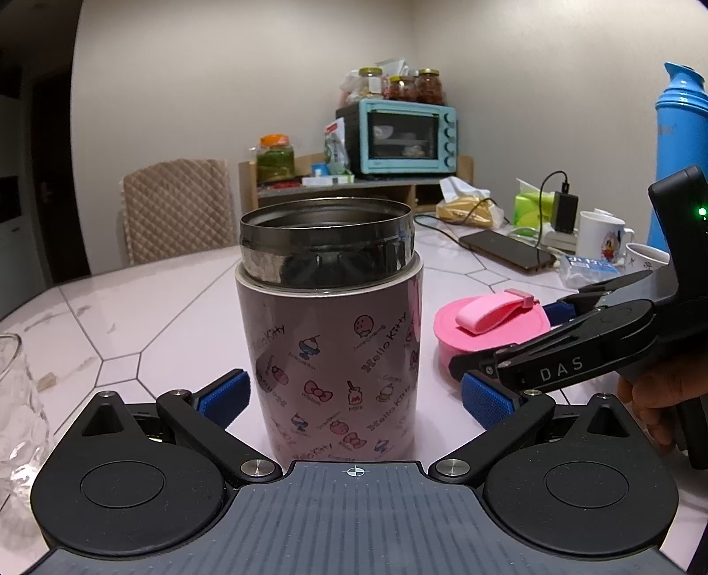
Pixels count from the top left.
In this picture, how far from the camera is the spot at pixel 126,151? A rough figure will do. Answer in a sentence. Answer: Measured from the camera, the spot at pixel 126,151 is 0.97 m away.
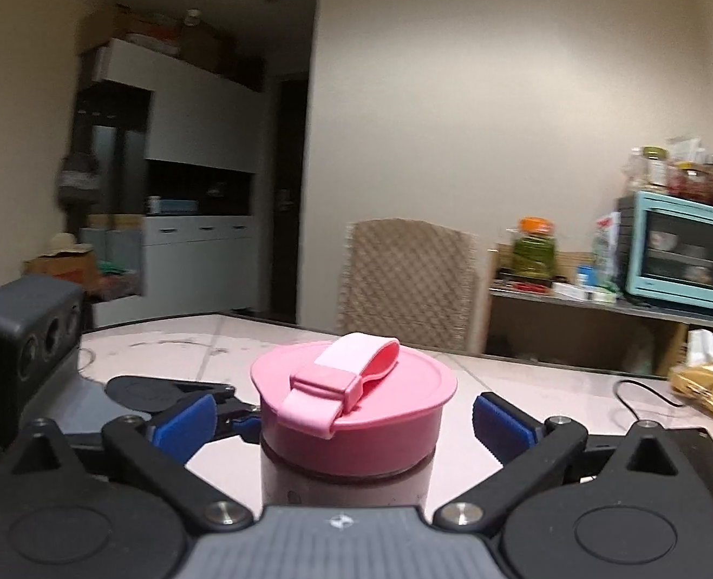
In this picture, how far from the camera is the spot at pixel 326,284? A rough figure will do. Answer in a sentence. Answer: Measured from the camera, the spot at pixel 326,284 is 1.49 m away.
